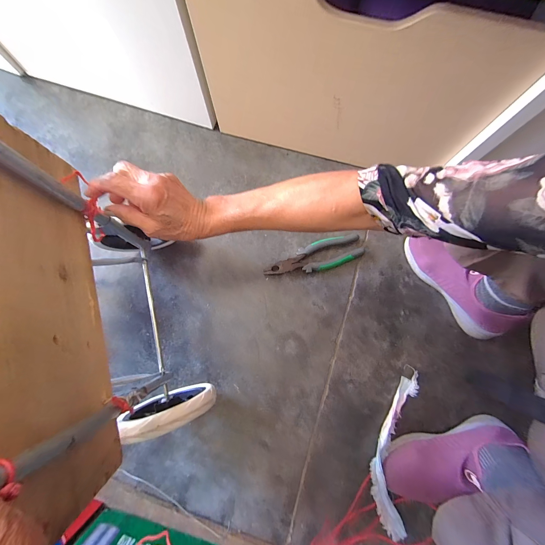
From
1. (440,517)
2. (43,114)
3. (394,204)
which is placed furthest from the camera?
(43,114)

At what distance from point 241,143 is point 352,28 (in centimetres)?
30.4

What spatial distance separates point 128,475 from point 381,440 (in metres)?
0.450

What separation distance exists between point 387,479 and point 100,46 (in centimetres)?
93.3

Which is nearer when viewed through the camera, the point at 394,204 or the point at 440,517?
the point at 394,204

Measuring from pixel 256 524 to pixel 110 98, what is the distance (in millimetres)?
931

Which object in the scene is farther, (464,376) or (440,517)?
(464,376)

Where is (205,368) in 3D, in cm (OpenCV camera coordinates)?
(-12.8, 18.4, 45.9)

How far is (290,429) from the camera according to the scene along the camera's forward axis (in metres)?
0.441

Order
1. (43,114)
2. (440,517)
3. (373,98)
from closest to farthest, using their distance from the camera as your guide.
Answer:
1. (440,517)
2. (373,98)
3. (43,114)

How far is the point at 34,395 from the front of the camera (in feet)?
0.601

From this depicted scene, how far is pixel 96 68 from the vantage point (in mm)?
499

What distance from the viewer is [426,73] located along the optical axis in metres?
0.335

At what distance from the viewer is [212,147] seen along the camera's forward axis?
555mm

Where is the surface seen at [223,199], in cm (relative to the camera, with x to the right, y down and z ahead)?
(-6.2, -9.2, 30.3)

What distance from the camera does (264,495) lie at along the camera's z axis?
423 mm

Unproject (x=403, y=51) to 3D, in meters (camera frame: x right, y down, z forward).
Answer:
(0.174, -0.293, 0.318)

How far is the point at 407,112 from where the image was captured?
392 mm

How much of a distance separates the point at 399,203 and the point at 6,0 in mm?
752

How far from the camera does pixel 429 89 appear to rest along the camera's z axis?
1.163ft

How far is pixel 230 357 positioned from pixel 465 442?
0.417 m

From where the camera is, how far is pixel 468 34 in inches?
11.25

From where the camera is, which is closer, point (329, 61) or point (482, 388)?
point (329, 61)
